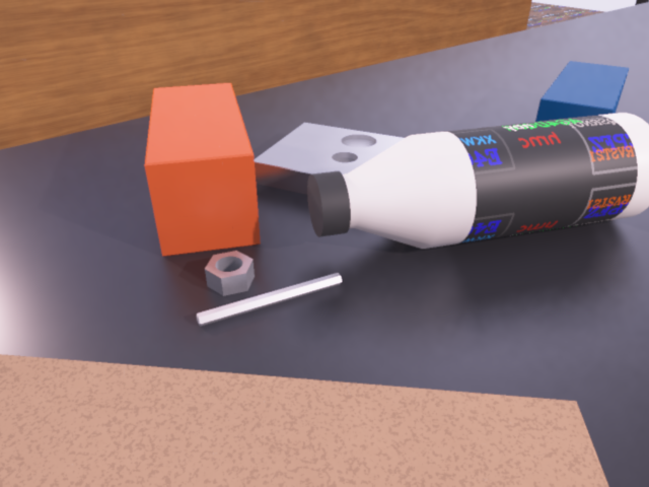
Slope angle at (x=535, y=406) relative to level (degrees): 0
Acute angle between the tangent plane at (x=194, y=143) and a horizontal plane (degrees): 0
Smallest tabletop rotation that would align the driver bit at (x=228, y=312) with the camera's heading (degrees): 64
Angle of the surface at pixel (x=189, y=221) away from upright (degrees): 0
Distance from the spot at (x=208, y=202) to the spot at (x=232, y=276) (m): 0.04
